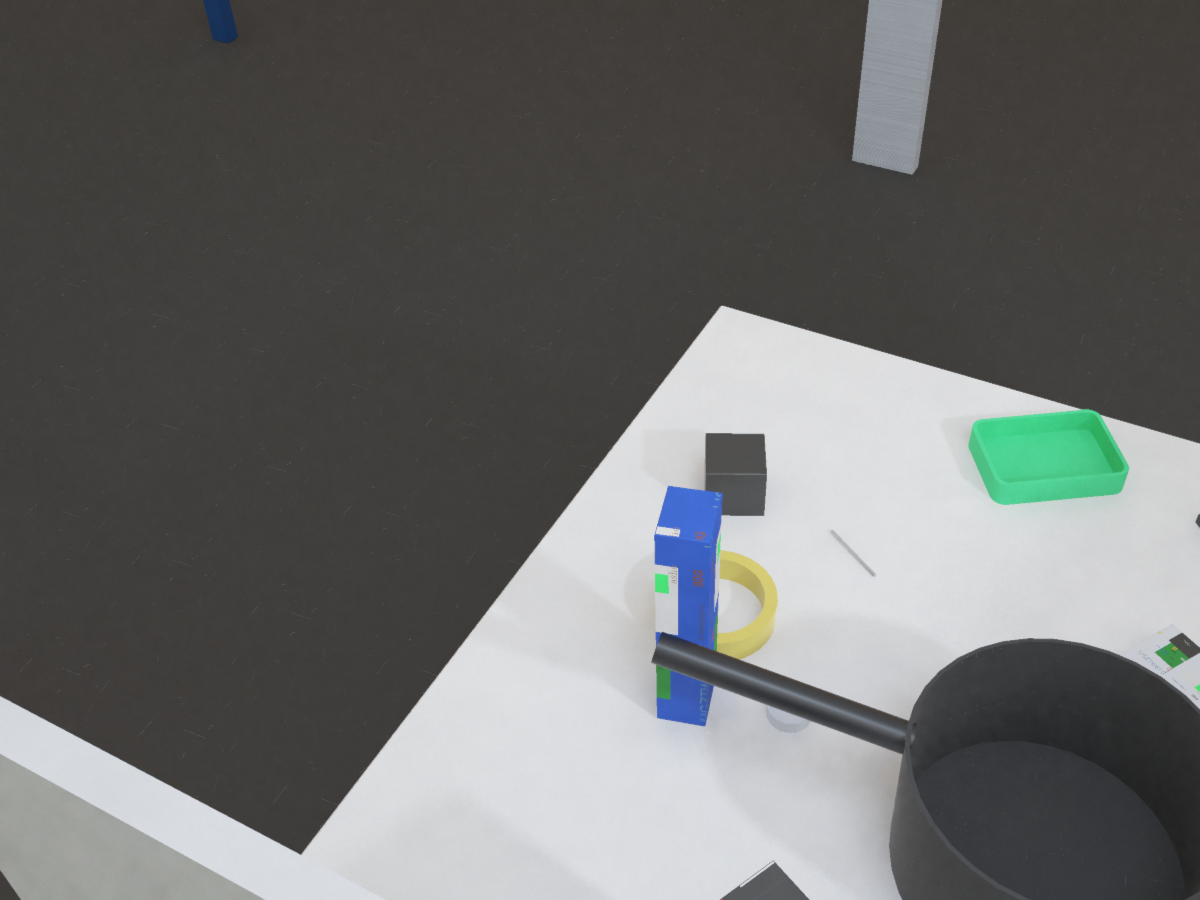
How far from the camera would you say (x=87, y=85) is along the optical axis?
123.34 inches

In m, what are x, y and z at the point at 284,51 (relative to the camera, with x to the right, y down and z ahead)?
(-0.775, -0.979, 3.222)

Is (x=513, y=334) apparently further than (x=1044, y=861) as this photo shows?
Yes

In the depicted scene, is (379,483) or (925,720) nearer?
(925,720)

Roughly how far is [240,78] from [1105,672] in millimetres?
2753

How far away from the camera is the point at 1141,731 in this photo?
882mm

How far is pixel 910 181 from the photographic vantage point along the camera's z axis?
2.690m

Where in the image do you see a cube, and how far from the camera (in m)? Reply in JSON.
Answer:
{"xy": [737, 471], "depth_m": 1.093}

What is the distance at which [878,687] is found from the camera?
3.251ft

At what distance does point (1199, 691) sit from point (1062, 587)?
0.147m

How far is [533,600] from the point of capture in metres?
1.066

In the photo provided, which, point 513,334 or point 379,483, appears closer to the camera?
point 379,483

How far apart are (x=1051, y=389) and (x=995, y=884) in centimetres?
159.3

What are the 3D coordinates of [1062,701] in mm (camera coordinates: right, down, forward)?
(321, 174, 909)

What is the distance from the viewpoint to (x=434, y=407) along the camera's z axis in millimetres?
2237

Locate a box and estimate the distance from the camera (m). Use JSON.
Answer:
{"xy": [687, 593], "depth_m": 0.871}

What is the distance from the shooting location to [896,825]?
0.857m

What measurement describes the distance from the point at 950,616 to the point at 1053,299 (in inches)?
59.54

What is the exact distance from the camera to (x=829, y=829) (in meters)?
0.906
